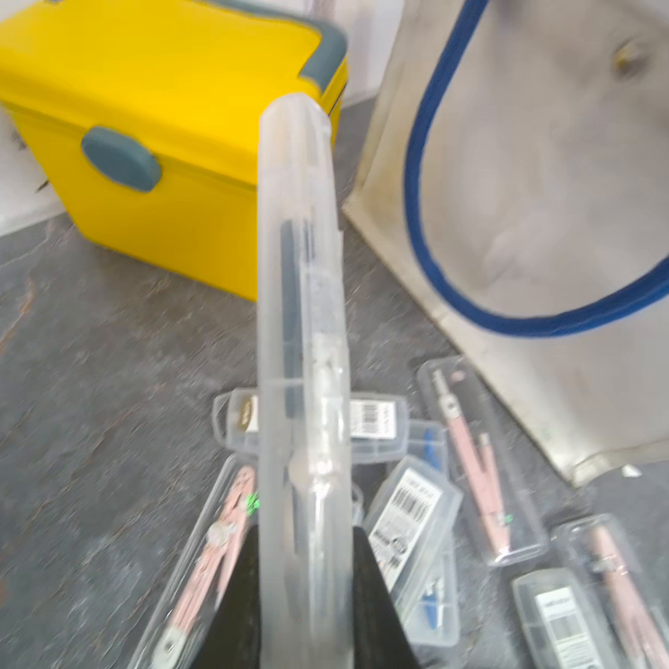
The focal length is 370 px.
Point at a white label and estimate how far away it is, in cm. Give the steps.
Position in the image: (408, 509)
Edges: (379, 518), (417, 538)
Size in the image = √((417 − 379)² + (538 − 518)²) = 43 px
Physical size ≈ 2.3 cm
Depth = focal length × physical size ÷ size in the image = 370 × 2.3 ÷ 43 = 19.8 cm
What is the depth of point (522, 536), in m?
0.25
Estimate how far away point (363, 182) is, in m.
0.35
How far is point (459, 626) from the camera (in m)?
0.23
